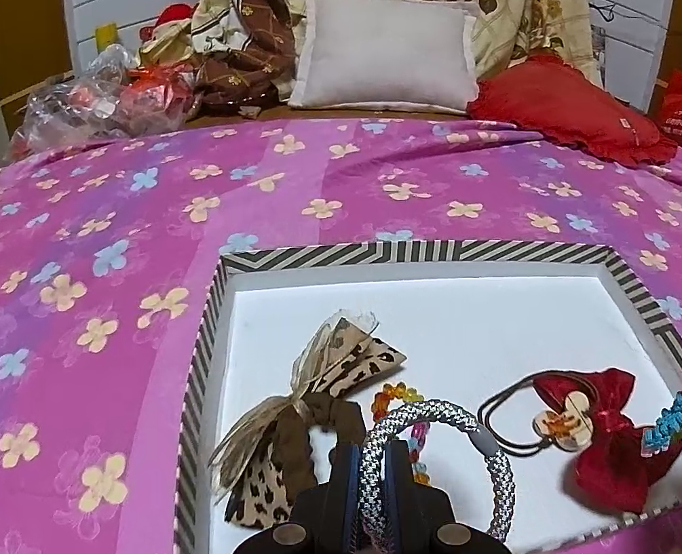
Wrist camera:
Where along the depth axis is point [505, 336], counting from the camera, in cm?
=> 27.8 cm
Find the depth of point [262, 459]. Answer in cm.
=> 18.7 cm
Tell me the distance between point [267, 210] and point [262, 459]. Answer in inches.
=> 11.0 in
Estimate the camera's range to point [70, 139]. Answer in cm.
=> 69.3 cm
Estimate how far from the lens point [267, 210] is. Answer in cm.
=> 41.5 cm
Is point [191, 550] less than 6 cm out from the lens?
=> no
